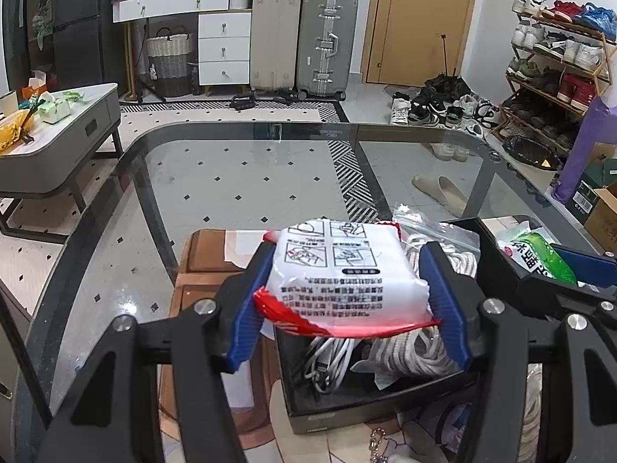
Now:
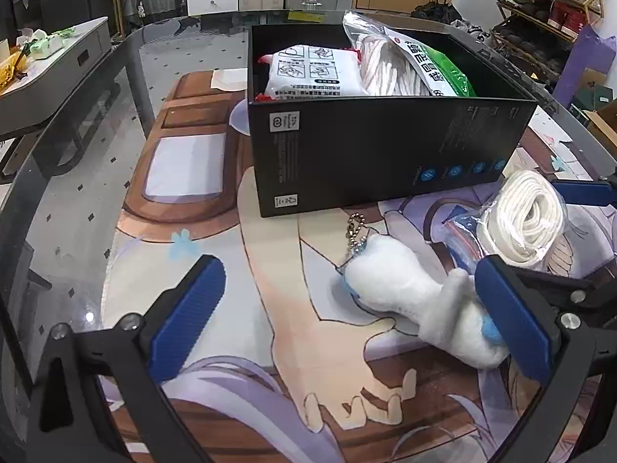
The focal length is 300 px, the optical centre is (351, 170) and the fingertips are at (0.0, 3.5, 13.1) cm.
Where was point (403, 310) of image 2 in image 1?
out of view
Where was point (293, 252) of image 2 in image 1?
out of view
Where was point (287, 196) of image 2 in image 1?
[317, 417]
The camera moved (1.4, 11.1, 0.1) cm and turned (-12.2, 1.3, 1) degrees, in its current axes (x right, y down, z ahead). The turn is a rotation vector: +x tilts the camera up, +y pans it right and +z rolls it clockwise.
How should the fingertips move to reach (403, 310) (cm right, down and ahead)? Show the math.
Match in image 1: out of view, so can't triangulate
Depth by eye ≈ 12.2 cm
Right of the camera ≈ 2.3 cm
Down from the camera ≈ 6.2 cm
From the fingertips = (right, down, depth) - fingertips = (2.3, 6.2, 12.2) - (0.0, 3.5, 13.1) = (2.3, 2.7, -0.9) cm
Would the fingertips close on that exact spot? no
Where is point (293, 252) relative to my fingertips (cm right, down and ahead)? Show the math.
Match in image 1: out of view, so can't triangulate
Depth by eye ≈ 15.3 cm
Right of the camera = (x - centre x) · depth / focal length = (293 - 351) · 15.3 / 300 = -3.0 cm
Down from the camera = (y - centre y) · depth / focal length = (252 - 170) · 15.3 / 300 = 4.2 cm
From the fingertips = (right, down, depth) - fingertips = (-3.0, 4.2, 15.3) - (0.0, 3.5, 13.1) = (-3.0, 0.7, 2.2) cm
Would the fingertips close on that exact spot? no
